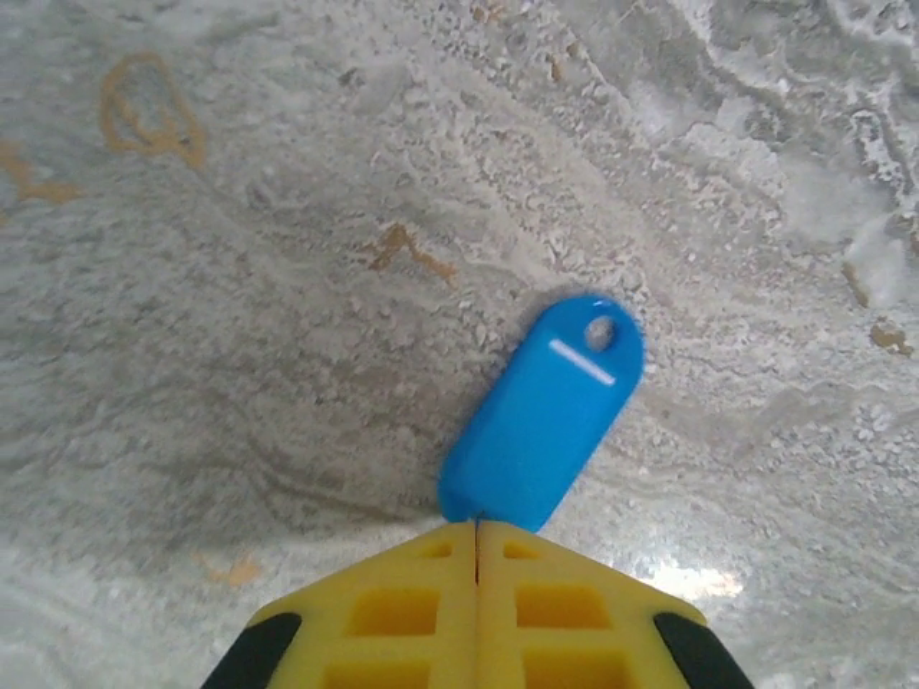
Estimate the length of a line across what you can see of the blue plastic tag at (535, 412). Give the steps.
True size ~ 2.2 cm
Endpoints: (493, 385), (593, 451)
Apparent size = sqrt((593 - 493)**2 + (451 - 385)**2) = 120 px
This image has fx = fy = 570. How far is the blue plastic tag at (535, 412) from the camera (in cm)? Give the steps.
Depth = focal length * true size / apparent size = 570 * 2.2 / 120 = 10.4 cm
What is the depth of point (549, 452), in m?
0.100
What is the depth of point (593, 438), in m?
0.102
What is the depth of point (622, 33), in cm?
9.2
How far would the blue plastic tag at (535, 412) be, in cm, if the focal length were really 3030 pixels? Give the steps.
Depth = focal length * true size / apparent size = 3030 * 2.2 / 120 = 55.6 cm
